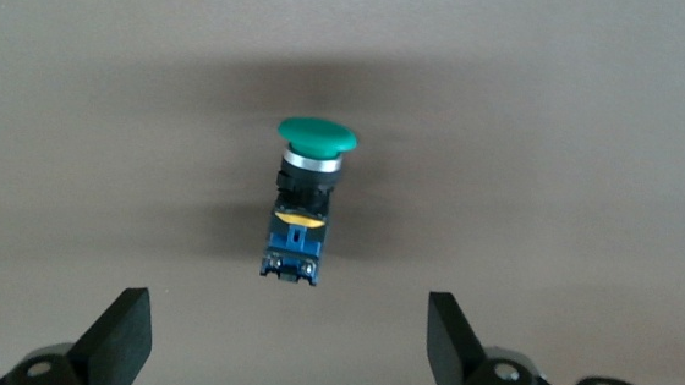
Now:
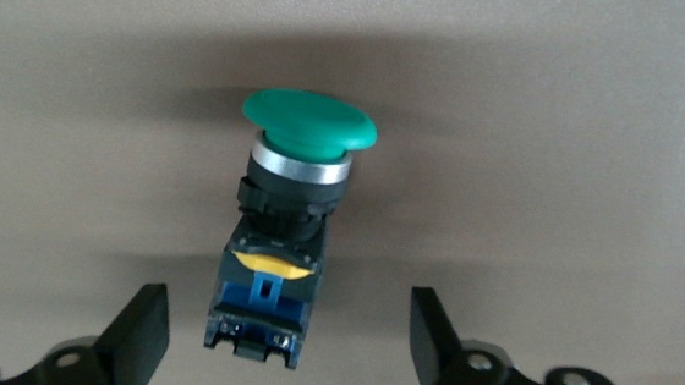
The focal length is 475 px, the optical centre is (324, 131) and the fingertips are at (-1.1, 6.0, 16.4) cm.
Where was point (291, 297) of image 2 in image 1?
[311, 239]
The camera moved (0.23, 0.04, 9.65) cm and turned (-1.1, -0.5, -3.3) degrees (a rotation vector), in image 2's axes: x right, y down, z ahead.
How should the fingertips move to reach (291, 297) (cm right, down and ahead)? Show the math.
In image 1: (311, 239)
Lens distortion: small
Corrected for the turn = (311, 239) rotated by (1.1, 0.5, 3.3) degrees = (309, 229)
Disparity in y = 229 - 297 = -68 px
Pixels from centre = 229 - 131 = 98 px
Depth = (focal length * move down - pixels from centre * move ahead) / disparity = (475 * 0.04 - 98 * 9.65) / (-68) = (19 - 945.7) / (-68) = -926.7 / (-68) = 13.6 cm
Right of the camera = (x - centre x) * depth / focal length = (291 - 324) * 13.6 / 475 = -0.9 cm
Down from the camera = (y - centre y) * depth / focal length = (297 - 131) * 13.6 / 475 = 4.8 cm
From the fingertips = (right, down, depth) - fingertips = (-0.9, 4.8, 13.6) - (-1.1, 6.0, 16.4) = (0.2, -1.2, -2.8) cm
Is that point where the fingertips would close? maybe
